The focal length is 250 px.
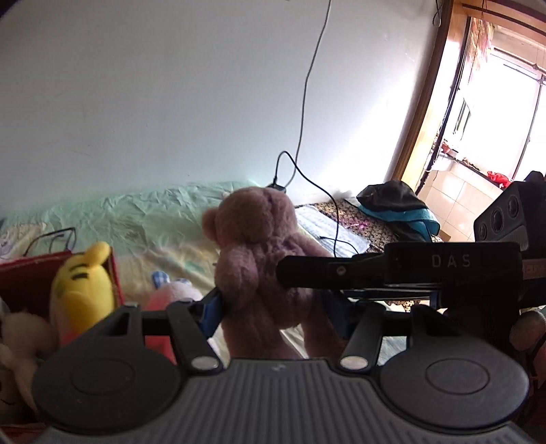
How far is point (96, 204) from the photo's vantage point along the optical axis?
1.654 ft

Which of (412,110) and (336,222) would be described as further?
(412,110)

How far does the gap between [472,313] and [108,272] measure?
1.008 ft

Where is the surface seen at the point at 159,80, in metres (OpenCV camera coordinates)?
(-0.286, -0.345, 0.475)

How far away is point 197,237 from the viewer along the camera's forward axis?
50.3 centimetres

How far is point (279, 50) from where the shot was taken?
0.599m

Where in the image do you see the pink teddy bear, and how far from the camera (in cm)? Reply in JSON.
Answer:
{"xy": [259, 259], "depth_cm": 14.1}

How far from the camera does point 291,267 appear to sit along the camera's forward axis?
129mm

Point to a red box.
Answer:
[31,276]

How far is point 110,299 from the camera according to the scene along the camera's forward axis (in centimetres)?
18.5

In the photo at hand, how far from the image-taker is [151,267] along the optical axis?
1.321 feet

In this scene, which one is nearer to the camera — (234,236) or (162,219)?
(234,236)

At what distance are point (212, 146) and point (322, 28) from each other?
51.7 cm

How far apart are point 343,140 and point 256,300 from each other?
95.4 cm

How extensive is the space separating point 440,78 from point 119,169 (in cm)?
155.5

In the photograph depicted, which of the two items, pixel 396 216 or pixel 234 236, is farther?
pixel 396 216

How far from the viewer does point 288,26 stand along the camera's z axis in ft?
1.836

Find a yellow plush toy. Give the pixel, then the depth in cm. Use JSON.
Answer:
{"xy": [84, 293], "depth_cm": 15.7}

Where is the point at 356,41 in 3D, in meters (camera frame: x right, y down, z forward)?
(0.267, -0.668, 0.706)

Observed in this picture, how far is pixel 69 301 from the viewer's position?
0.148m
